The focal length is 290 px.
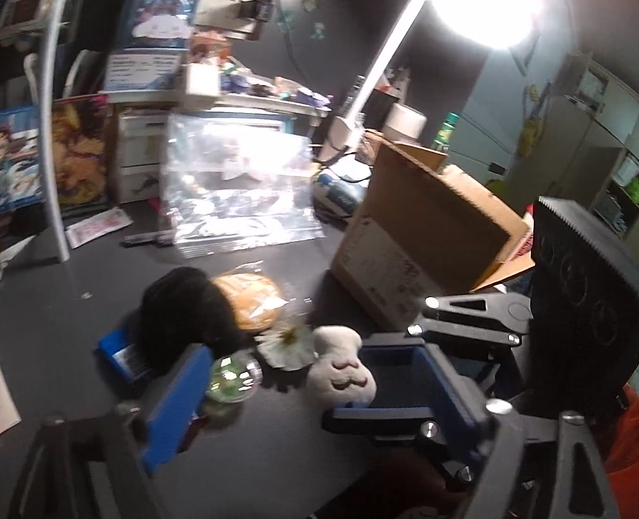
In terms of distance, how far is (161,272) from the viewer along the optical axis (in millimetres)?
278

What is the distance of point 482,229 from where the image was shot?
0.215 metres

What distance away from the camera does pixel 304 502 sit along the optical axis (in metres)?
0.162

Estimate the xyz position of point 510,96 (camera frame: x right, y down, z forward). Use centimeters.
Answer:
(111.8, -95.5, 123.8)

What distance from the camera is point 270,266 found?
0.346 m

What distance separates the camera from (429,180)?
0.242 m

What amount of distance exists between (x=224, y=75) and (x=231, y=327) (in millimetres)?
338

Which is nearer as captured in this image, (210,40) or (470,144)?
(210,40)

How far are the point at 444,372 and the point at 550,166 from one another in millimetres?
2873

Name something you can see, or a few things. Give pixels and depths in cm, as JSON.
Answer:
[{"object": "blue snack bar", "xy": [123, 357], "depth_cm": 18.3}, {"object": "white flower", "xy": [287, 347], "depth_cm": 24.2}, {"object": "green jelly cup", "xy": [231, 376], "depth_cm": 20.4}, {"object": "plush paw", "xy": [342, 373], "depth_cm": 12.8}, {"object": "open cardboard box", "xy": [427, 249], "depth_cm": 26.5}, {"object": "black fluffy pouch", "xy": [185, 312], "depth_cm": 18.9}]

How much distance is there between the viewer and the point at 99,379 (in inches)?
6.74

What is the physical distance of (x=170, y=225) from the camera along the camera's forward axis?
11.50 inches

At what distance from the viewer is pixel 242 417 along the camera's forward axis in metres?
0.201

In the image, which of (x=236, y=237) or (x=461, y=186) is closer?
(x=236, y=237)

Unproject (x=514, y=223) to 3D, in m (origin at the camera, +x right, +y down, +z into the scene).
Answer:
(0.267, -0.051, 0.334)

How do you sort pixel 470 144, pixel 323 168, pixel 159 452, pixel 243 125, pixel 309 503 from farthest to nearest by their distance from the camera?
pixel 470 144, pixel 323 168, pixel 243 125, pixel 309 503, pixel 159 452

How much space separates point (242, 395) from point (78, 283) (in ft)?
0.671

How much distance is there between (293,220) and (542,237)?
334 millimetres
